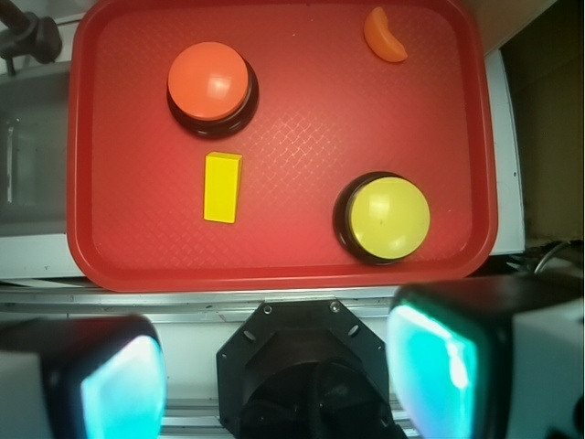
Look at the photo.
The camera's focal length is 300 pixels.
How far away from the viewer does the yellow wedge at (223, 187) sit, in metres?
The depth is 0.274 metres.
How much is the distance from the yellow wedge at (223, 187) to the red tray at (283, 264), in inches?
It comes to 3.6 inches.
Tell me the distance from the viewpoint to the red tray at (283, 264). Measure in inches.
Its depth is about 11.1 inches.
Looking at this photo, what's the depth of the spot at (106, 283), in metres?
Roughly 0.270 metres.
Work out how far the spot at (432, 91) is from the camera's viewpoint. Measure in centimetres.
Somewhere near 29.2 centimetres.
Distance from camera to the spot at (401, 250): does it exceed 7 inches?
yep
